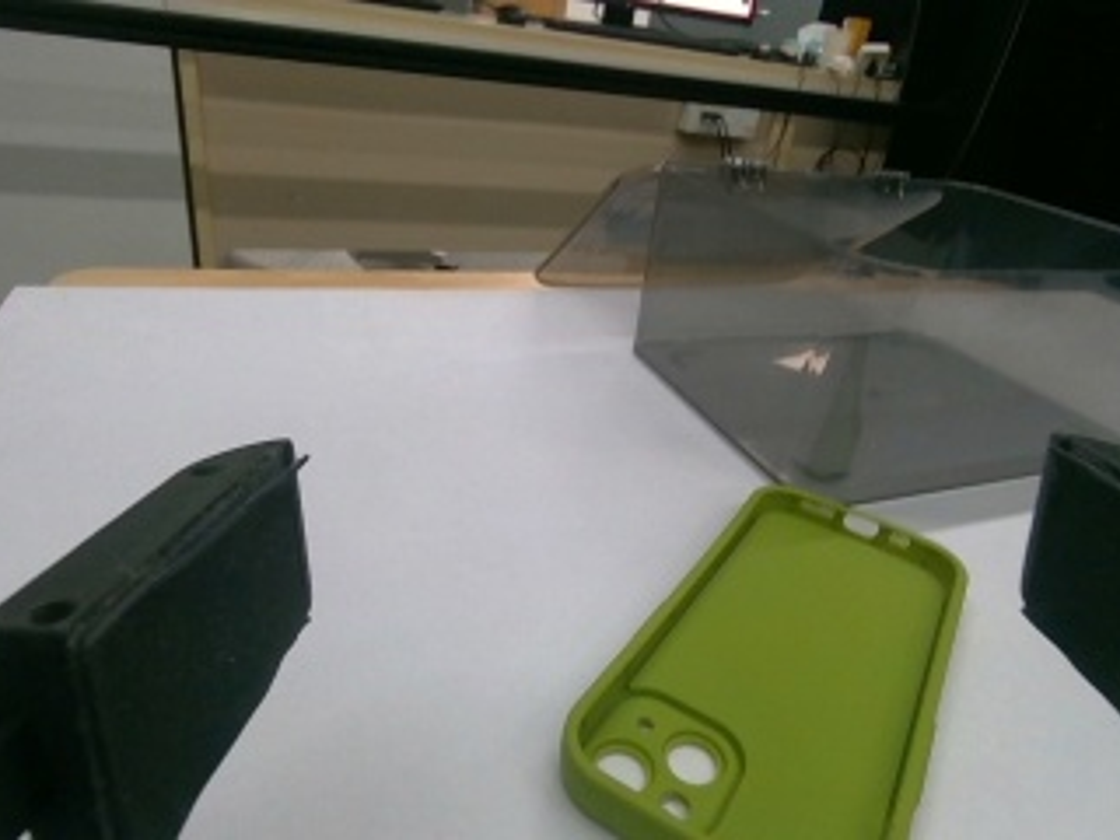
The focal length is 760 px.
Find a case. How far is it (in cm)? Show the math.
Pixel: (778, 677)
Opposite edges: (626, 646), (937, 715)
Size in the image = √((937 − 626)² + (715 − 646)²) = 319 px
Physical size ≈ 8.4 cm
Depth = focal length × physical size ÷ size in the image = 760 × 8.4 ÷ 319 = 20.0 cm
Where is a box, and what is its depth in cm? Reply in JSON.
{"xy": [932, 341], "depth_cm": 27.2}
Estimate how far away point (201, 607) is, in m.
0.069
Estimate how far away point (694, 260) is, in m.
0.345
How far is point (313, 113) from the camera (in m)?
1.309
